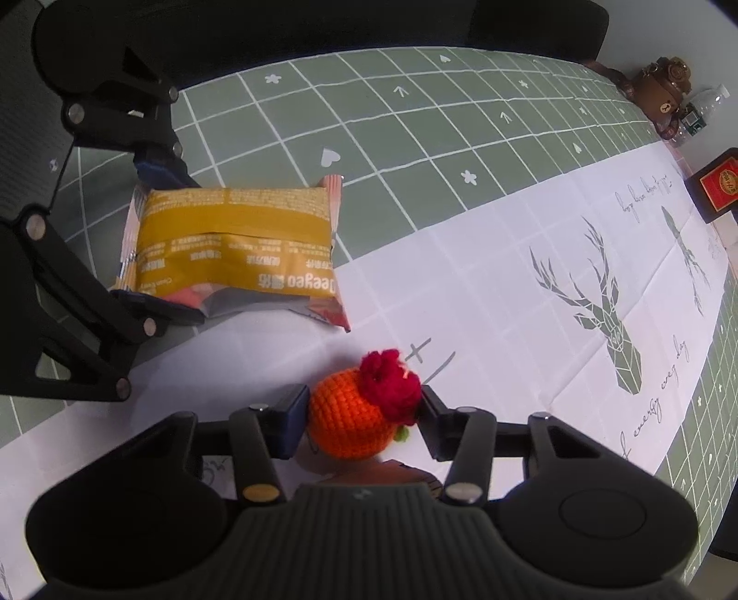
* **breadth of the crocheted orange toy located at (x=357, y=409) (centimetres):** 4.7
* **the snack bag located at (x=219, y=250) z-depth (centimetres):** 13.6
